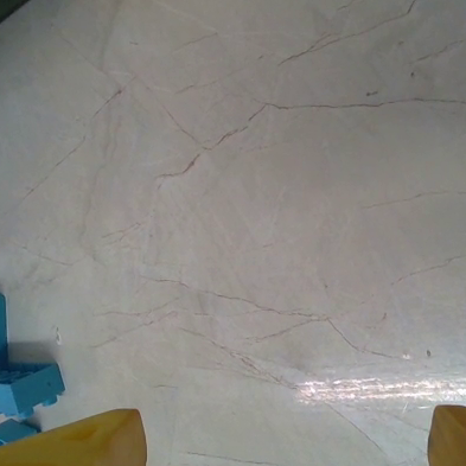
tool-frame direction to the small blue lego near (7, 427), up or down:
down
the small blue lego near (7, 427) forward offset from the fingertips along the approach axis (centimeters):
17
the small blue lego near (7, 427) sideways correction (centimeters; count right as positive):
-19
